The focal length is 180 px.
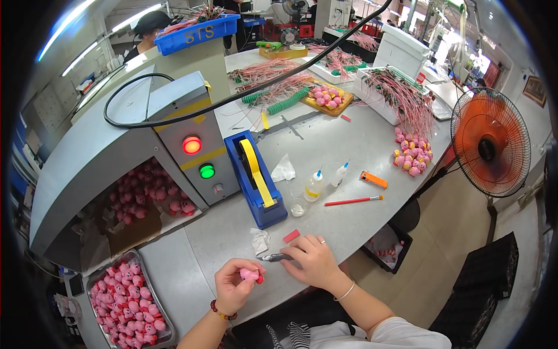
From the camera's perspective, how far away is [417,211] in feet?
3.810

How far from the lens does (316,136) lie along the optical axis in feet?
1.722

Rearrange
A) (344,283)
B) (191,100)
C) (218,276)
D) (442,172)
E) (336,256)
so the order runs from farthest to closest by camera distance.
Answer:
(442,172), (336,256), (344,283), (218,276), (191,100)

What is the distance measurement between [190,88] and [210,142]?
0.095m

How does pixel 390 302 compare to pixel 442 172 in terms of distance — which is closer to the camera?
pixel 442 172

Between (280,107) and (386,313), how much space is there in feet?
2.213

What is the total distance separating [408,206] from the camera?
1179 mm

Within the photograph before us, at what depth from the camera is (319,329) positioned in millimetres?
361

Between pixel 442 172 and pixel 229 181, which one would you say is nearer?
pixel 229 181

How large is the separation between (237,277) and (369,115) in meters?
0.679

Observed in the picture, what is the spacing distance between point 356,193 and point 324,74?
59.3cm

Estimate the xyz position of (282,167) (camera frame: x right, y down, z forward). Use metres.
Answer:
(-0.007, -0.041, 0.460)

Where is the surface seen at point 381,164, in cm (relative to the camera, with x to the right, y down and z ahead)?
(29.0, -5.7, 48.6)

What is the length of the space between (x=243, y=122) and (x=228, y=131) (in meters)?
0.064

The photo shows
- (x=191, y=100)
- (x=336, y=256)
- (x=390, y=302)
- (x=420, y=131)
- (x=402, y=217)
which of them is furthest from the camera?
(x=402, y=217)

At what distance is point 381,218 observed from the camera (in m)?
0.402

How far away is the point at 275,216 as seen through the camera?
35.9cm

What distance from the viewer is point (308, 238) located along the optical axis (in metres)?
0.334

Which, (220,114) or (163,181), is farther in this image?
(220,114)

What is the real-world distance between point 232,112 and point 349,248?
0.551 metres

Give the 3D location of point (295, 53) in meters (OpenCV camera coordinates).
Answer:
(0.057, -0.740, 0.821)

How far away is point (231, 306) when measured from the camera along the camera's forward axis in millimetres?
225

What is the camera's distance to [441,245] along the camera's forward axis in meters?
1.073
